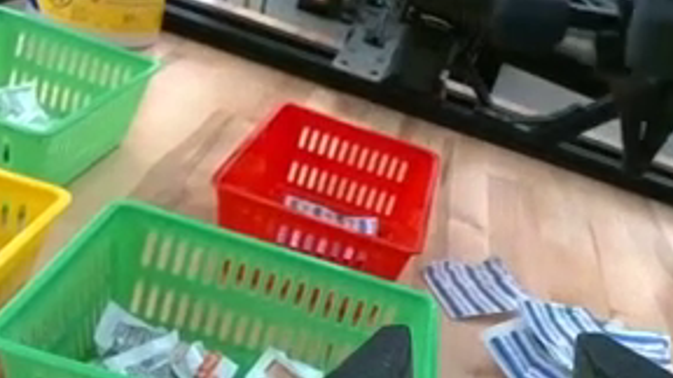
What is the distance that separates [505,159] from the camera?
0.704m

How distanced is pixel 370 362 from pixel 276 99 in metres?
0.585

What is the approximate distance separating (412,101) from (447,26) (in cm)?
7.8

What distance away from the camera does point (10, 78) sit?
0.514m

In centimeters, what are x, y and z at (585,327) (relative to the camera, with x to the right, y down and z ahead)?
(15.5, 8.7, 45.3)

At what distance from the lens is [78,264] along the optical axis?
309mm

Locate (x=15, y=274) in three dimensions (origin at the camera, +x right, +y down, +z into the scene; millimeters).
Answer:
(-126, 34, 316)

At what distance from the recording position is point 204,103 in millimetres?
618

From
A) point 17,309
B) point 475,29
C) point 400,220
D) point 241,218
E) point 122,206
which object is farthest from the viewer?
point 475,29

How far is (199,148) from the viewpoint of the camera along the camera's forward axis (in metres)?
0.548

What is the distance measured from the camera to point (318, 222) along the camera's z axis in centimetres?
37.9

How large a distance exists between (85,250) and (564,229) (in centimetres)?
40.9

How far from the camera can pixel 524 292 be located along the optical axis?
0.499 meters

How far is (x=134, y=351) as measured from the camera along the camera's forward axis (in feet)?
1.042

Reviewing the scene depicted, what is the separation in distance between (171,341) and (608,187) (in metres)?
0.519

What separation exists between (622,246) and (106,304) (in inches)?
16.94

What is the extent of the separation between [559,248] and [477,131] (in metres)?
0.195

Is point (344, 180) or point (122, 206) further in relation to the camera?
point (344, 180)

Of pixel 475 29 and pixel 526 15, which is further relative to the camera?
pixel 475 29

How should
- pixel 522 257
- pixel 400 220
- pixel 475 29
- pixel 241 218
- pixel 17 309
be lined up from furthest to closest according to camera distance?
pixel 475 29 → pixel 522 257 → pixel 400 220 → pixel 241 218 → pixel 17 309

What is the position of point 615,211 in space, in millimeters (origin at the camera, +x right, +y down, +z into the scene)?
(257, 20, 669)

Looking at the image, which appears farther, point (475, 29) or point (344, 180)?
point (475, 29)

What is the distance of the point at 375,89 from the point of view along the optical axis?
0.735m
